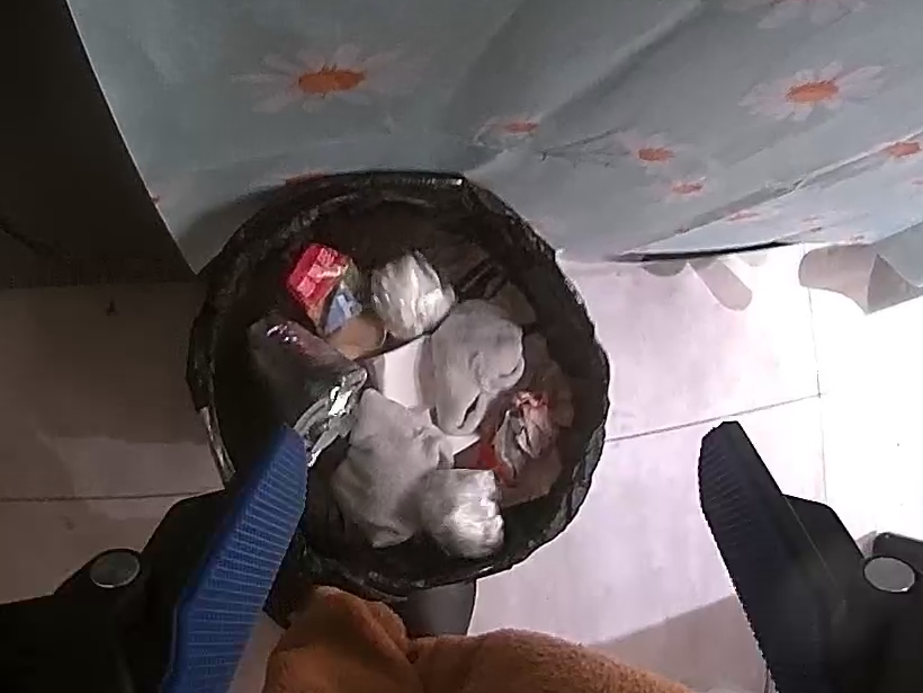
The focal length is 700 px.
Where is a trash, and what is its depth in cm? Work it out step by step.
Position in the image: (476, 352)
Opposite edges: (431, 410), (506, 318)
Size in pixels = sqrt((506 - 431)^2 + (410 - 318)^2) = 119 px
True size ≈ 7.9 cm
Distance from the camera = focal length * true size / size in pixels = 700 * 7.9 / 119 = 46.5 cm
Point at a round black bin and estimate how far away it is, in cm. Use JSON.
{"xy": [369, 214], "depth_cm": 41.6}
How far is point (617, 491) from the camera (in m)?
1.03
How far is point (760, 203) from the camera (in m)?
0.45
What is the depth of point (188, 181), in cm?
28.8
